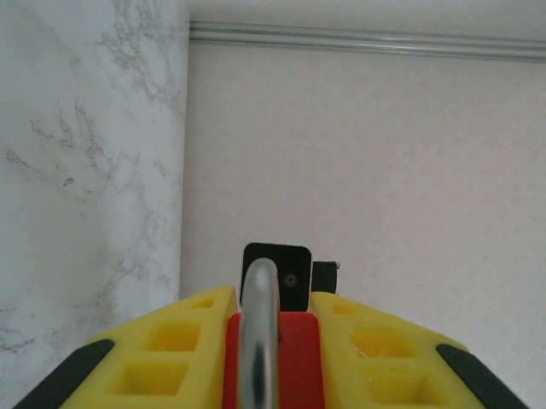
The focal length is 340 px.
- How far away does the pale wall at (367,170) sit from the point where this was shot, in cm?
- 74.4 cm
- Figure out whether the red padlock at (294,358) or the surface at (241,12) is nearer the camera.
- the red padlock at (294,358)
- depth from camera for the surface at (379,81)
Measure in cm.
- 75.5 cm
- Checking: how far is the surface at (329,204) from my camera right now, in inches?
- 28.9 in
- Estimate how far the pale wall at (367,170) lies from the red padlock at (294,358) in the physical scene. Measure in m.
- 0.709 m
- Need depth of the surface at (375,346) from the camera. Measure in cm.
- 7.2 cm
